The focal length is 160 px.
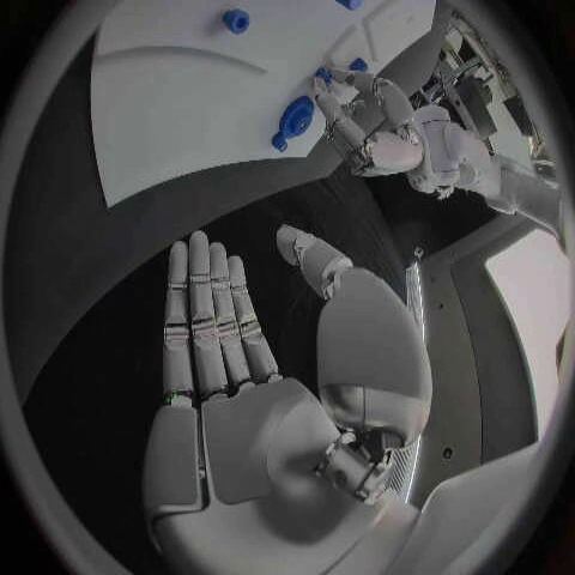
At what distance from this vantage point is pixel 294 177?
45.2cm

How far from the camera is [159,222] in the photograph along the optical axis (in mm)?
181

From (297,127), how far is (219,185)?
0.469ft

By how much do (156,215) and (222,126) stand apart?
0.406ft

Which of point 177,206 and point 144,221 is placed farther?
point 177,206

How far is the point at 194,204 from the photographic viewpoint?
21.9cm

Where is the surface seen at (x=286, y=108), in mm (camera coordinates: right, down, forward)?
(5, -195, 168)

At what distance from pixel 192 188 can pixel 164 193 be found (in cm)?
4.5

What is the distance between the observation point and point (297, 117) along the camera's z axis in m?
0.183

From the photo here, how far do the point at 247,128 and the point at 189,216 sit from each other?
14.6cm

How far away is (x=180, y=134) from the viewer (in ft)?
0.342

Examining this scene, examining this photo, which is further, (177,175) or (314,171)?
(314,171)

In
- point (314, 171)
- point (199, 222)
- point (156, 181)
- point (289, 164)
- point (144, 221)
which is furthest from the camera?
point (314, 171)

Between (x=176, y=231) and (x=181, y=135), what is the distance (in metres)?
0.158

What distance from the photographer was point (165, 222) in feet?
0.632

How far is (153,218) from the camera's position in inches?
6.49

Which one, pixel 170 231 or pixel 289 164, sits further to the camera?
pixel 289 164

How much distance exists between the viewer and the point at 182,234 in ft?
0.831

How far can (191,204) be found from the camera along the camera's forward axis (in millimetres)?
211

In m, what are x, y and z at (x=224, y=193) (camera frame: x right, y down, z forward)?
(-0.107, -0.136, 0.264)

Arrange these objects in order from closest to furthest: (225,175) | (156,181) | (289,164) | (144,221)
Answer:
(156,181) < (144,221) < (225,175) < (289,164)

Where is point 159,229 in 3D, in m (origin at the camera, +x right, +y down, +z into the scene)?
(-0.183, -0.067, 0.191)

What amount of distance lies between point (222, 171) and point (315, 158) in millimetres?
339
